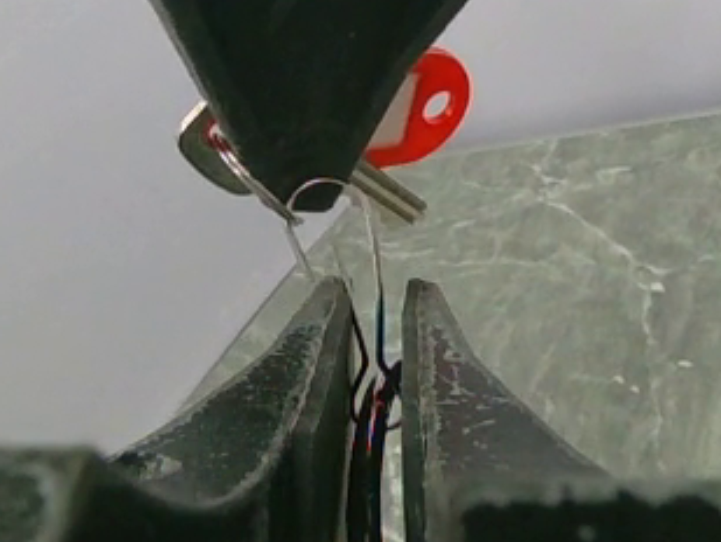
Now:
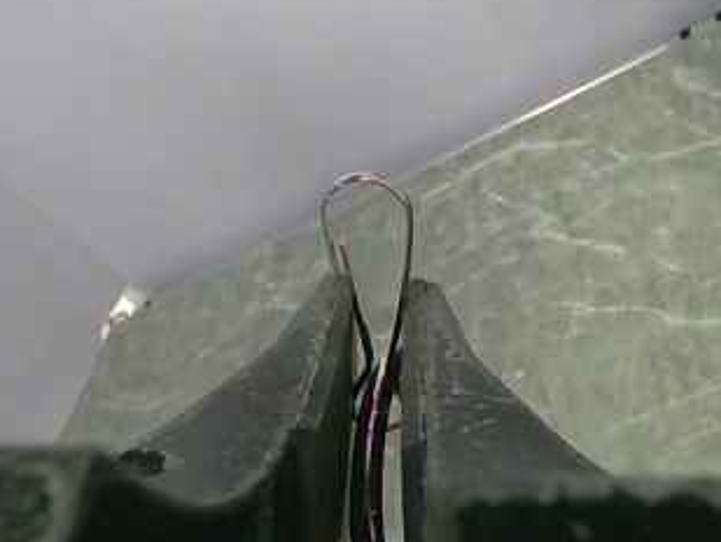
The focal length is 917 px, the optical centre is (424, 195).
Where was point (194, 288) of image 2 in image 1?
[467, 157]
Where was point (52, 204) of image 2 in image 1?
hidden
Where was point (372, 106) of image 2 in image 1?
[709, 26]
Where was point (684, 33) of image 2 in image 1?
out of view
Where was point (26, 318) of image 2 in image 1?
hidden
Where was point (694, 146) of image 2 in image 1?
out of view
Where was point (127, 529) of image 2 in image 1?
on the gripper
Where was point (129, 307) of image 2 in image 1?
hidden
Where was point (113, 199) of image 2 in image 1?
hidden
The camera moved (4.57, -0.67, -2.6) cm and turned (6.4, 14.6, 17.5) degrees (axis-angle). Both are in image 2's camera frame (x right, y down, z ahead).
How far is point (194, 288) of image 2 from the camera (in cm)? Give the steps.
Same point in image 1: (467, 157)
Lens distortion: small
With the camera's turn undone = (467, 157) rotated by (-6.4, -14.6, -17.5) degrees = (236, 284)
Disparity in x = 236 − 194 = 42 px
Pixels from centre = 236 − 424 = -188 px
Depth = (focal length × move right − pixels from centre × move ahead) / disparity = (917 × 4.57 − (-188) × (-2.6)) / 42 = (4190.69 − 488.8) / 42 = 3701.89 / 42 = 88.1 cm
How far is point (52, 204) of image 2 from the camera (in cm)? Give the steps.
Same point in image 1: hidden, so can't triangulate
Estimated depth ≈ 92.3 cm
